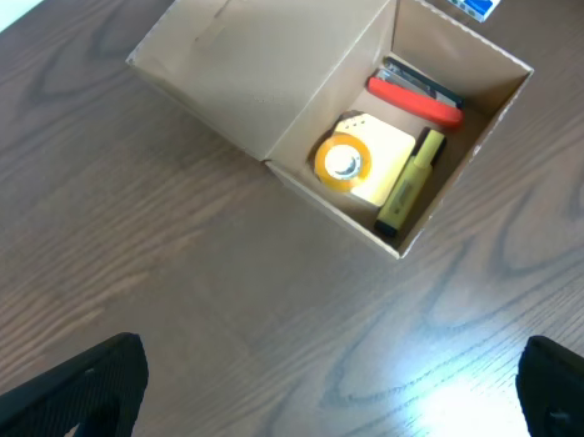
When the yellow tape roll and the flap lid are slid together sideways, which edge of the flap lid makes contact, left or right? right
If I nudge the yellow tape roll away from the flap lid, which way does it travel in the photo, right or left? right
